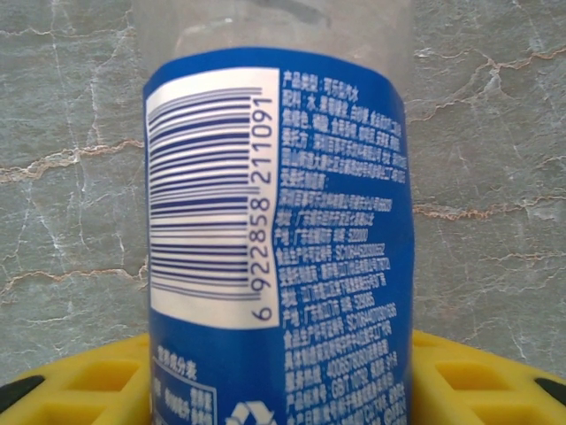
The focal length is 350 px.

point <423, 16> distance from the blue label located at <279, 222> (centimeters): 11
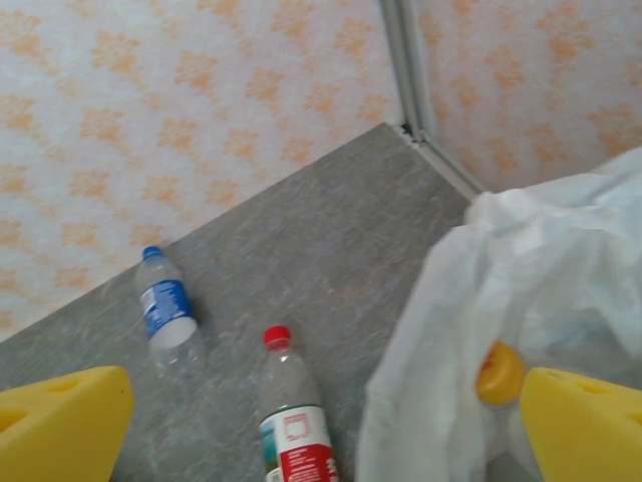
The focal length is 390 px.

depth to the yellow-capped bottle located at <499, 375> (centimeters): 18
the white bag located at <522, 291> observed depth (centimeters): 15
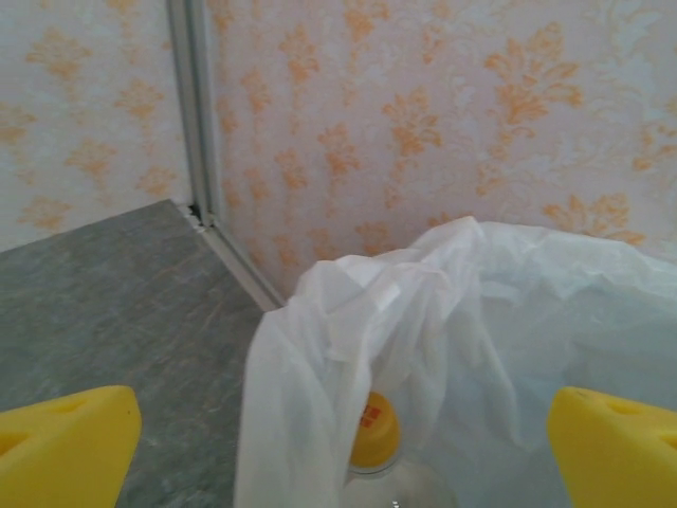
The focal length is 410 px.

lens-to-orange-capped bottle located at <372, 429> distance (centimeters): 18
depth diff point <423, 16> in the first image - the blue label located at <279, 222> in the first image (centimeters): 7
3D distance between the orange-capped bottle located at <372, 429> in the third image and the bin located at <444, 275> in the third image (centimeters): 7
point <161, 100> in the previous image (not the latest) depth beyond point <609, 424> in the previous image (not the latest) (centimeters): 45
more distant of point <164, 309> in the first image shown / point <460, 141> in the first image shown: point <460, 141> in the first image shown
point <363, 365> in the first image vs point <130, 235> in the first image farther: point <130, 235> in the first image
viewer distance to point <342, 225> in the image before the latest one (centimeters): 57
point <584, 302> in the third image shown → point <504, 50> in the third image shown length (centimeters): 15
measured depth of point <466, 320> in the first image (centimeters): 11
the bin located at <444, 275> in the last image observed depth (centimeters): 18
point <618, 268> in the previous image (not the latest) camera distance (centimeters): 15
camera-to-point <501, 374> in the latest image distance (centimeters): 24
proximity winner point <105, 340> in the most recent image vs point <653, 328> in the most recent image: point <653, 328> in the most recent image
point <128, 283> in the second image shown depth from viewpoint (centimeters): 64
